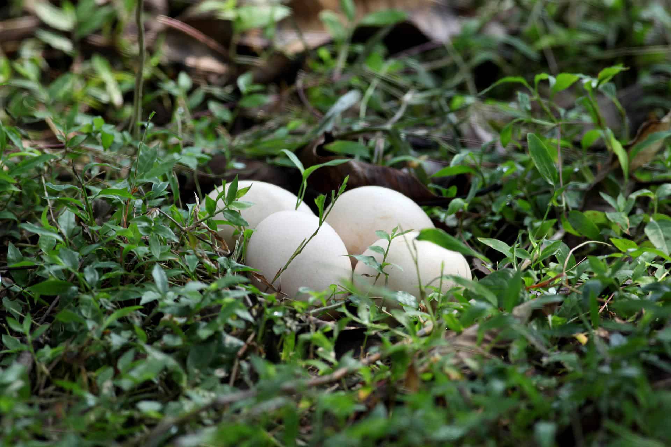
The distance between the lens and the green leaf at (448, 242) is 14.5 inches.
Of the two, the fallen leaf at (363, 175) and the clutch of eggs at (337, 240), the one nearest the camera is the clutch of eggs.
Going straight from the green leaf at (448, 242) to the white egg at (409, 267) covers 2.3 inches.
